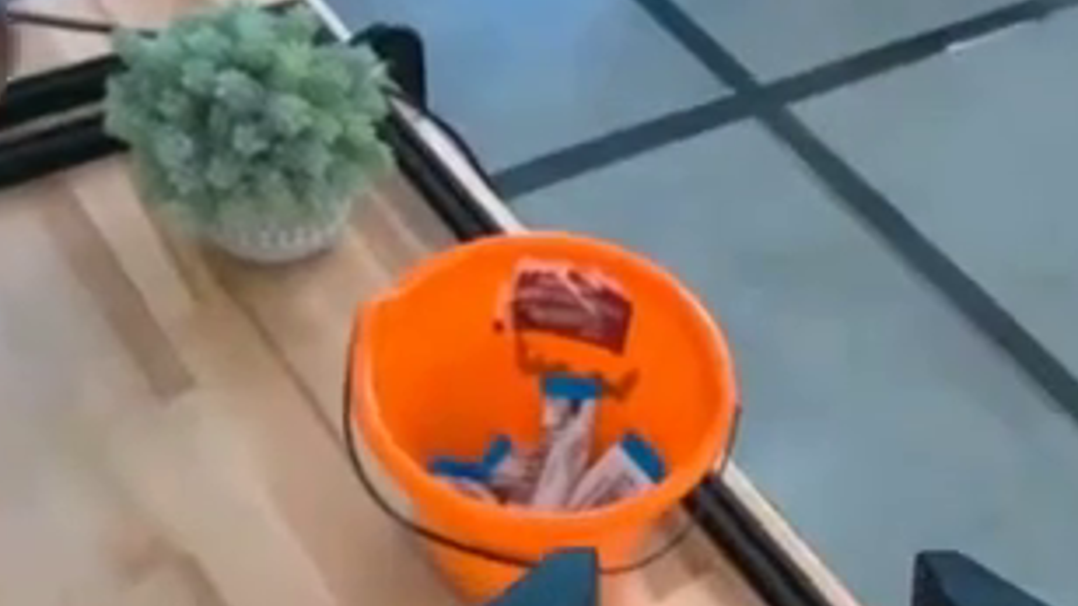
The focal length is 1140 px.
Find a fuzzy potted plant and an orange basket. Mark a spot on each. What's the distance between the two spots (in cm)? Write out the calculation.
Fuzzy potted plant: at (250, 120), depth ≈ 59.8 cm
Orange basket: at (533, 429), depth ≈ 60.7 cm
Offset across the image ≈ 22.0 cm
Depth offset = 60.7 - 59.8 = 0.9 cm
Distance = √(offset across the image² + depth offset²) = √(22.0² + 0.9²) = 22.0 cm
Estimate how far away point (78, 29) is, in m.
0.797
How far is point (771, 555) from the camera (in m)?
0.605
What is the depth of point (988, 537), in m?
1.691
